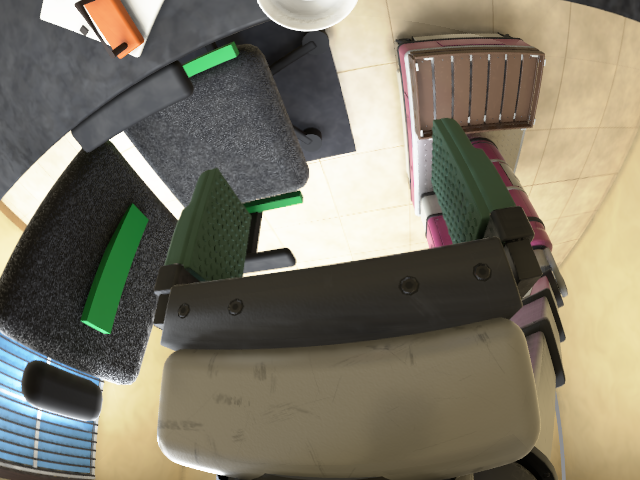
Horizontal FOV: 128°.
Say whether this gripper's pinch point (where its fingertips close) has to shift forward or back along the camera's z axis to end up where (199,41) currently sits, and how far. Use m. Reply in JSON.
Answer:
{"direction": "forward", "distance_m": 0.204}

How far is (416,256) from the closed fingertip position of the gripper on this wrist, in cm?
7.4

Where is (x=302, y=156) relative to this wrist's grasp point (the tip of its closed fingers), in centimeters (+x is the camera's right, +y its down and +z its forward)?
(-6.1, -23.9, 77.4)

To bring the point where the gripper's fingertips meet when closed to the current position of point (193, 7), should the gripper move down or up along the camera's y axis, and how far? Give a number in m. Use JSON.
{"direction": "up", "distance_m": 0.300}

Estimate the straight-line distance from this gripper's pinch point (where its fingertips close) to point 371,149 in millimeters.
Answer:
1344

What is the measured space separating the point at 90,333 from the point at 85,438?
9.309ft

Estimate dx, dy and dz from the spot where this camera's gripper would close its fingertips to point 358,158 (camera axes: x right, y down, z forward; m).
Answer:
(0.194, -0.388, 1.298)

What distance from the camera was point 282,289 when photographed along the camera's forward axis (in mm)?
70

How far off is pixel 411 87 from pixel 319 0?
26.86 inches

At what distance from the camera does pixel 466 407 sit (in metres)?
0.044

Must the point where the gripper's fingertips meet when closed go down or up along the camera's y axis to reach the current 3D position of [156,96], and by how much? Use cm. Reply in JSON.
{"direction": "up", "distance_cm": 23.1}

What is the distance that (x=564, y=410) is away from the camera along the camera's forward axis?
2.106 metres

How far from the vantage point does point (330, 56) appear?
38.53 inches

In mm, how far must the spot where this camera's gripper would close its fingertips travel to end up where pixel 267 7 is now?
305

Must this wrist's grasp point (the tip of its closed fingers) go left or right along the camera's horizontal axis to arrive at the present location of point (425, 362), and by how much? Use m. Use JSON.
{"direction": "right", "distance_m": 0.017}

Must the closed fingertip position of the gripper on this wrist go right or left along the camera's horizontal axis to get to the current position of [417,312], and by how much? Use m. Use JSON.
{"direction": "right", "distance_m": 0.017}

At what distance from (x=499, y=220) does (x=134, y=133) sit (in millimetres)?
958

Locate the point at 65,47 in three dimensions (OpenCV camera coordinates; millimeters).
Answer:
(-443, -335, 275)

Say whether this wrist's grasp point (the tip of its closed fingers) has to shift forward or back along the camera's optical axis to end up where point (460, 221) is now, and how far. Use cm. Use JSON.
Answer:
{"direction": "back", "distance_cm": 3.3}

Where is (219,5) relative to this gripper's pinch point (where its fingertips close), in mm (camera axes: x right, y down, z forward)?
(-145, -298, 163)
